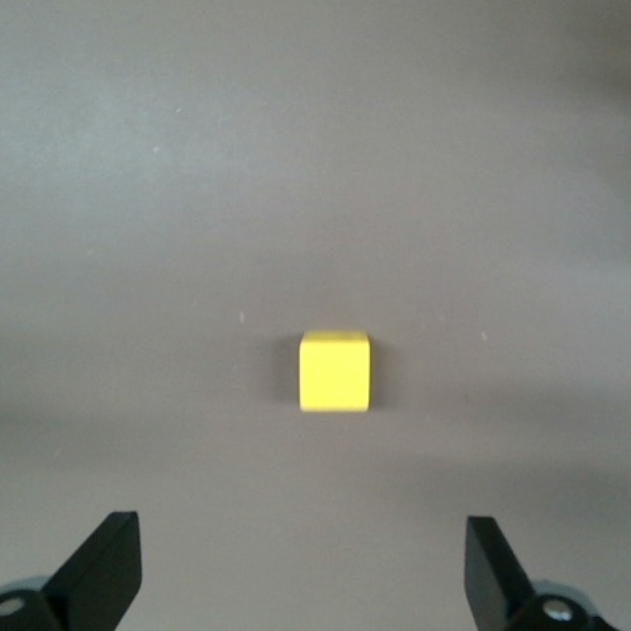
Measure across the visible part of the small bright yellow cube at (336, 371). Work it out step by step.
Physical size ≈ 4.9 cm
Opposite edges: (300, 371), (369, 371)
Size in the image = 369 − 300 = 69 px
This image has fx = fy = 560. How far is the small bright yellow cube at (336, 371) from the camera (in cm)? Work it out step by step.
Depth = focal length × physical size ÷ size in the image = 560 × 4.9 ÷ 69 = 39.8 cm
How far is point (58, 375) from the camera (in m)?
0.450
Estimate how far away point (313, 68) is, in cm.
41.3
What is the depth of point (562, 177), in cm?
42.0
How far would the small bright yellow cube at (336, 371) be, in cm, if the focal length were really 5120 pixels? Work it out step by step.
Depth = focal length × physical size ÷ size in the image = 5120 × 4.9 ÷ 69 = 363.6 cm
